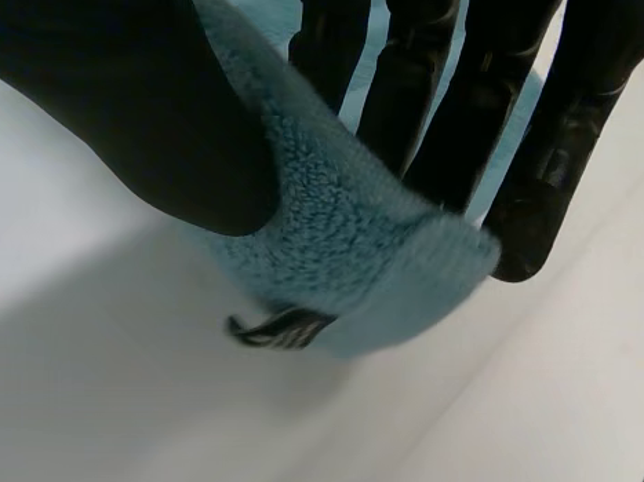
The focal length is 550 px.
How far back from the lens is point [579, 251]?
roughly 355 millimetres
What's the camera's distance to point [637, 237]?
roughly 393 millimetres
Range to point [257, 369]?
roughly 237 millimetres
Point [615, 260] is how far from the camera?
roughly 371 millimetres
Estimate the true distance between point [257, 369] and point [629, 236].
roughly 301 millimetres
